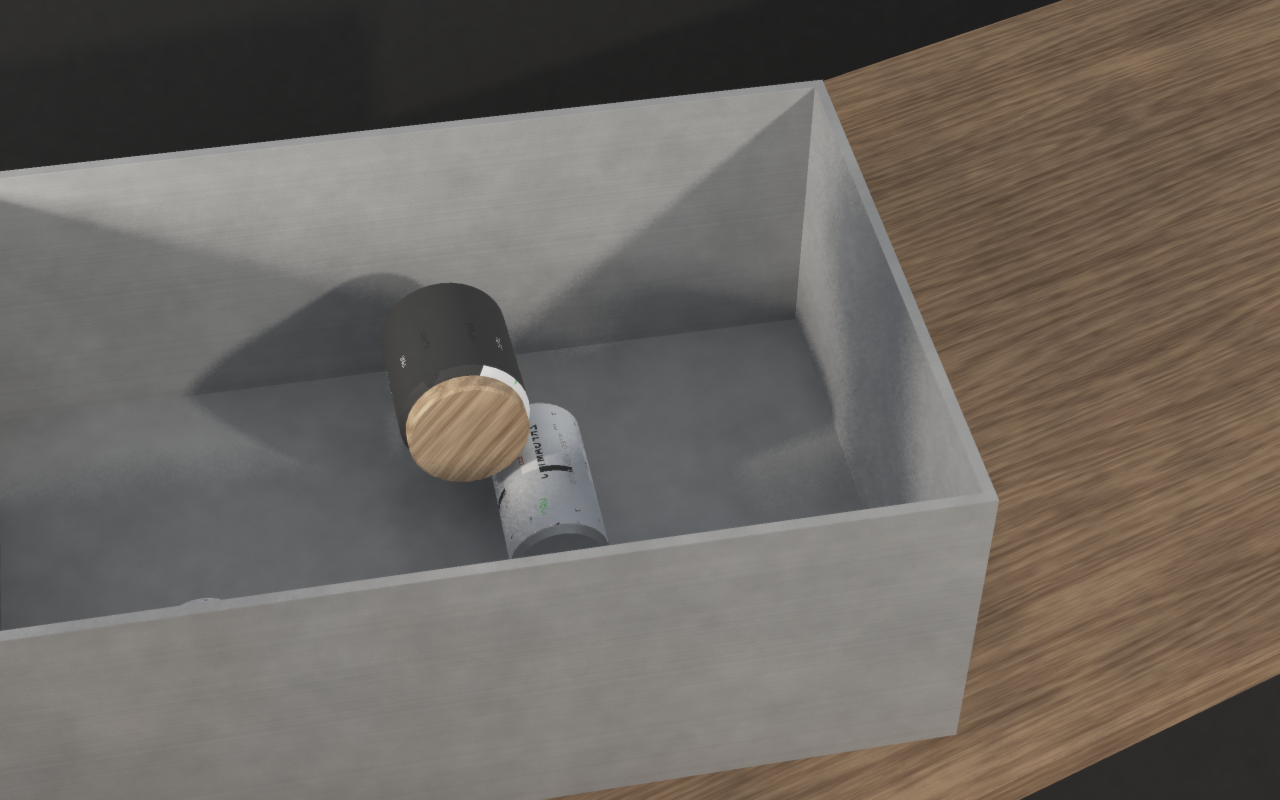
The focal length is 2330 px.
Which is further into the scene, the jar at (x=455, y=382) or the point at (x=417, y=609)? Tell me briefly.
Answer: The jar at (x=455, y=382), it's more distant.
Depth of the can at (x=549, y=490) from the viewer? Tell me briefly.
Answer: Approximately 1.54 m.
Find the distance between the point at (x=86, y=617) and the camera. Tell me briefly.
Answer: Depth: 1.54 m.
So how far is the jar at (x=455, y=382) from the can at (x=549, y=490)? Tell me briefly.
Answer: My estimate is 0.10 m.
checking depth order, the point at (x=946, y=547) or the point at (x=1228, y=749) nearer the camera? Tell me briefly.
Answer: The point at (x=946, y=547).
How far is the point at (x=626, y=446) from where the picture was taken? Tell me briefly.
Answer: About 1.66 m from the camera.
